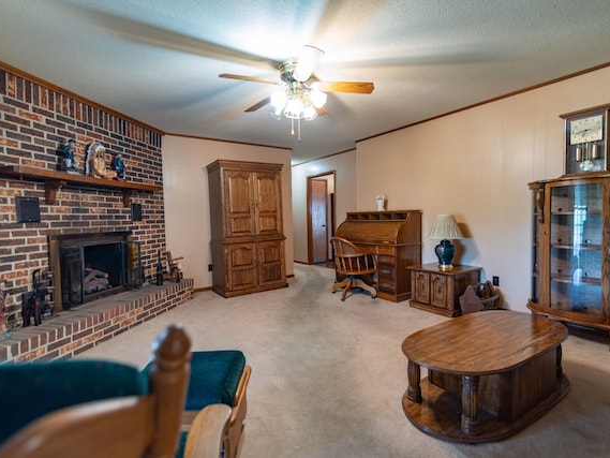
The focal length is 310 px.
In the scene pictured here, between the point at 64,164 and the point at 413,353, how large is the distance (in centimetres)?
339

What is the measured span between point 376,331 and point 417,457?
5.07 ft

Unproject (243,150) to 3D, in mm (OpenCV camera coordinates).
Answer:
(-1043, -1335, 5256)

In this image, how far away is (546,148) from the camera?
3.16 metres

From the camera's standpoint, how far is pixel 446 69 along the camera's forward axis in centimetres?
274

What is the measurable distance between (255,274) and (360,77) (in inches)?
118

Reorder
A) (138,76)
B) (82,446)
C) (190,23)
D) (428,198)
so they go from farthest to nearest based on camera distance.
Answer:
1. (428,198)
2. (138,76)
3. (190,23)
4. (82,446)

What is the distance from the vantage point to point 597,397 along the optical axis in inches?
74.1

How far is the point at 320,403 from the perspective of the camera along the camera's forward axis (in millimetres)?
1881

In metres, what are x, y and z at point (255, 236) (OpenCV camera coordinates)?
(-0.74, 0.11, 4.64)

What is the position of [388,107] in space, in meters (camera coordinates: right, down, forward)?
(1.00, -1.45, 3.70)

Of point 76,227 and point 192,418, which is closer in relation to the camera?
point 192,418

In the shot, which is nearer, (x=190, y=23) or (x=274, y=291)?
(x=190, y=23)

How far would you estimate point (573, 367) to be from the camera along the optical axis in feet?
7.39

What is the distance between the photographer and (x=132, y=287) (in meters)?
3.75

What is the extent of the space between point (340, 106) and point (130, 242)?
9.87ft

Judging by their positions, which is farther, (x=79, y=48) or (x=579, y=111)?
(x=579, y=111)

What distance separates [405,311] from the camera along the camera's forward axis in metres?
3.63

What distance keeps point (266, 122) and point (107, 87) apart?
1.82 metres

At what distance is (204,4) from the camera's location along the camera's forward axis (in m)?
1.83

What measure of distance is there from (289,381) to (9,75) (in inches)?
129

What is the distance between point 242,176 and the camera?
14.8 ft

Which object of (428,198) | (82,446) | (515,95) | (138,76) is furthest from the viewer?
(428,198)
